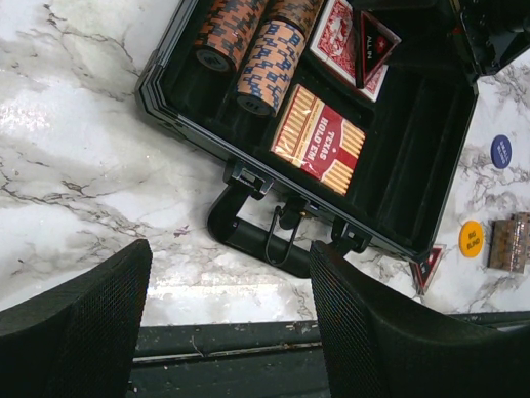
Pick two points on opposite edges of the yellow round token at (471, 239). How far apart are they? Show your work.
True size ≈ 4.9 cm
Endpoints: (471, 221), (471, 257)
Apparent size = 257 - 221 = 36 px
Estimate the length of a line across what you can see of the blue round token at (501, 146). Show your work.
True size ≈ 4.6 cm
Endpoints: (501, 135), (501, 168)
Apparent size = 168 - 135 = 33 px
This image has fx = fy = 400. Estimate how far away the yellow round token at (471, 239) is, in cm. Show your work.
Distance from the camera = focal length · true size / apparent size = 400 · 4.9 / 36 = 54.4 cm
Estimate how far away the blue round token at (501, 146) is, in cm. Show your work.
Distance from the camera = focal length · true size / apparent size = 400 · 4.6 / 33 = 55.8 cm
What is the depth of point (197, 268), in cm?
33.3
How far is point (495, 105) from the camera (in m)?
0.550
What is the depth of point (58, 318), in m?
0.079
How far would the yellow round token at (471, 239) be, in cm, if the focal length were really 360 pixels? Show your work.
Distance from the camera = focal length · true size / apparent size = 360 · 4.9 / 36 = 49.0 cm
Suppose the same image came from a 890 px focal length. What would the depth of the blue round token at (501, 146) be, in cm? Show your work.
Distance from the camera = focal length · true size / apparent size = 890 · 4.6 / 33 = 124.1 cm
